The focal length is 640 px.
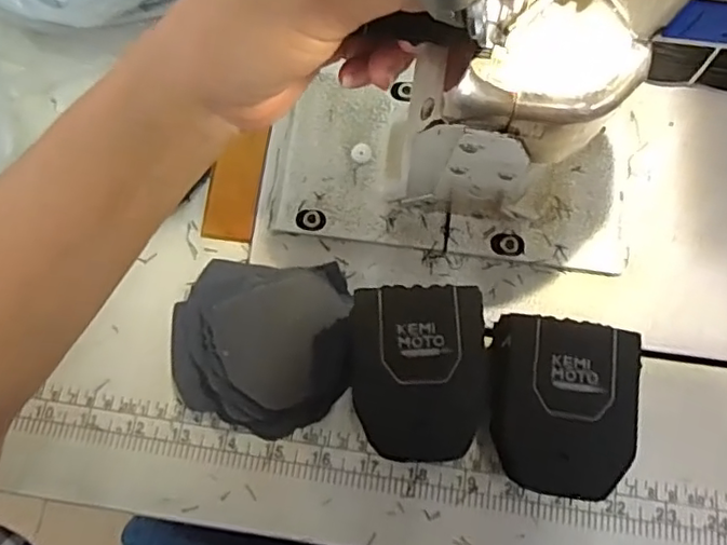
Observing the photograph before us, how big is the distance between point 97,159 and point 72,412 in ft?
0.630

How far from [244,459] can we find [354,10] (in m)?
0.250

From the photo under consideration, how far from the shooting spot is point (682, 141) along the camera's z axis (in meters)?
0.366

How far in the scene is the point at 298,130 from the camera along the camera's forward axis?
0.375 meters

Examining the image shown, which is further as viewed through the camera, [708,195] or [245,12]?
[708,195]

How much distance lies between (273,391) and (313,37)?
0.668 feet

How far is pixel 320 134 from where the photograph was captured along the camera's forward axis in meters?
0.373

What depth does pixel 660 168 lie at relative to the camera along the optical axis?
0.365 m

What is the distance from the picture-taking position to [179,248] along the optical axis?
382 mm

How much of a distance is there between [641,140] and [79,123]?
302mm

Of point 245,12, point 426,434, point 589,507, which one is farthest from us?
point 589,507

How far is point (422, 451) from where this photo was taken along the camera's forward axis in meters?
0.293

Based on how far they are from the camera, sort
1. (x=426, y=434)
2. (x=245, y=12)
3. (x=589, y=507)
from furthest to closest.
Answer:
(x=589, y=507)
(x=426, y=434)
(x=245, y=12)

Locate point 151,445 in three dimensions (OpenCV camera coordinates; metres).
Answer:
(-0.111, 0.089, 0.356)

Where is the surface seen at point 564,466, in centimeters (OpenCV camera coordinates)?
(8.8, 8.2, 29.1)

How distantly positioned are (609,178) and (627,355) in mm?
112

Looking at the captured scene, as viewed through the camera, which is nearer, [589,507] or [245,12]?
[245,12]

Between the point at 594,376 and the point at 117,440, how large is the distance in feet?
0.810

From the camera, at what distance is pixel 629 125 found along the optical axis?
367 millimetres

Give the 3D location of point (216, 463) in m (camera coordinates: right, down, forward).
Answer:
(-0.077, 0.097, 0.354)

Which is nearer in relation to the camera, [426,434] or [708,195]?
[426,434]

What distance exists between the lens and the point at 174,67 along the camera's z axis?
19.4cm

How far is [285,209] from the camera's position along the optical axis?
1.214 feet
